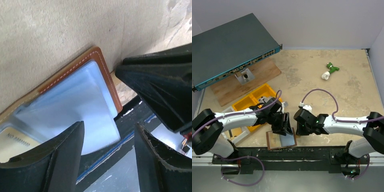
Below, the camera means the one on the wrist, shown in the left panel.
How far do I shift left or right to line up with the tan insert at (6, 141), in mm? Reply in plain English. Lining my fingers up with the tan insert at (6, 141) takes a sideways move of 77 millimetres to the left.
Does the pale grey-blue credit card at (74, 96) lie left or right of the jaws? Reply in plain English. The pale grey-blue credit card at (74, 96) is positioned to the gripper's left.
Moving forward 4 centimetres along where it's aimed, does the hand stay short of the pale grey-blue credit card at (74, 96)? nope
